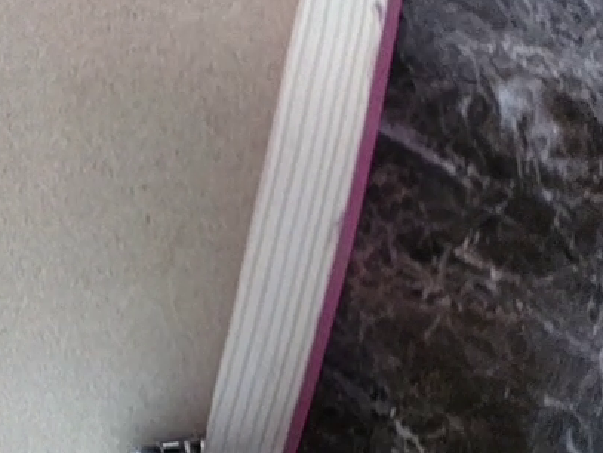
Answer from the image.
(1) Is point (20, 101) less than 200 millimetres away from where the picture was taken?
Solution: yes
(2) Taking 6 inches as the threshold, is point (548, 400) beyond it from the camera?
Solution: no
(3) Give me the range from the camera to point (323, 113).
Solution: The estimated depth of point (323, 113) from the camera is 8.4 centimetres.
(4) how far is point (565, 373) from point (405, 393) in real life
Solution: The estimated distance from point (565, 373) to point (405, 393) is 3.3 centimetres.
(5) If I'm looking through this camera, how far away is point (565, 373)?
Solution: Point (565, 373) sits 8.8 centimetres from the camera.
